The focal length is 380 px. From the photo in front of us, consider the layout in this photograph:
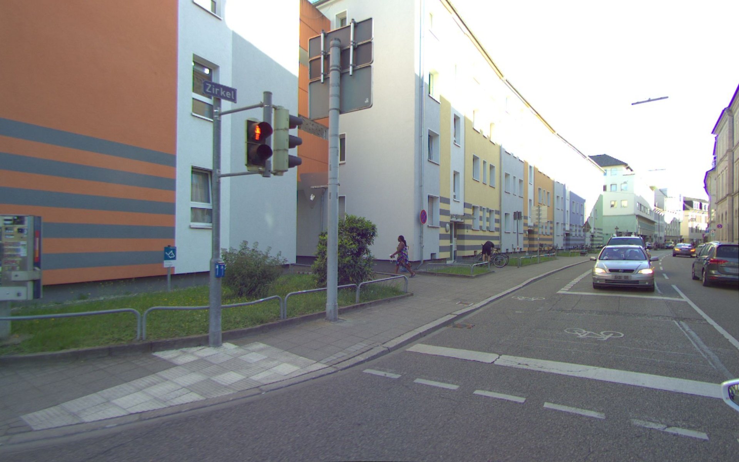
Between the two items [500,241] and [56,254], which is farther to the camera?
[500,241]

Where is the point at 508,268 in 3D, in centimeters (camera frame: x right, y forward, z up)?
(630, 1753, -155)

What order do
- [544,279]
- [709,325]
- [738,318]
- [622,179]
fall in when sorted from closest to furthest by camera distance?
[709,325]
[738,318]
[544,279]
[622,179]

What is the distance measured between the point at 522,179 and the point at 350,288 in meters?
25.6

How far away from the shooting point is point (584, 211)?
52.6m

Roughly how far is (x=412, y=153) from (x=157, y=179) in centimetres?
958

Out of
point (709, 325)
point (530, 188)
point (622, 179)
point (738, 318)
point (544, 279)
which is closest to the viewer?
point (709, 325)

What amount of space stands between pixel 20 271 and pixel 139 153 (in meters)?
4.63

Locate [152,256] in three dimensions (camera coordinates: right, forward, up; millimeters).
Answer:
(-5133, 8876, -511)

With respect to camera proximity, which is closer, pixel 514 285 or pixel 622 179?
pixel 514 285

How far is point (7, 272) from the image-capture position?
15.1ft

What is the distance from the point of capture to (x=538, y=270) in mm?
17495

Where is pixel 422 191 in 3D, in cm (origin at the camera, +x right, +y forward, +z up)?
(218, 1634, 174)

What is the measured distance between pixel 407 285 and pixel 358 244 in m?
2.98

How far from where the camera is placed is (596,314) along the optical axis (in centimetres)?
790

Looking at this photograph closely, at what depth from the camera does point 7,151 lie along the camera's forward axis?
6599 mm

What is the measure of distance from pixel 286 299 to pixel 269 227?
5.19 m

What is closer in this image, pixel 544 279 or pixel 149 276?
pixel 149 276

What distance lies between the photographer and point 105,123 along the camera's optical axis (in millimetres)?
7974

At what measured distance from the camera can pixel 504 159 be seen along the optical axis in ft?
89.7

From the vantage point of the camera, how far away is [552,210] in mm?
39384

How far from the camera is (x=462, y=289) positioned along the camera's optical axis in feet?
37.4

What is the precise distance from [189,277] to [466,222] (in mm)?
14817
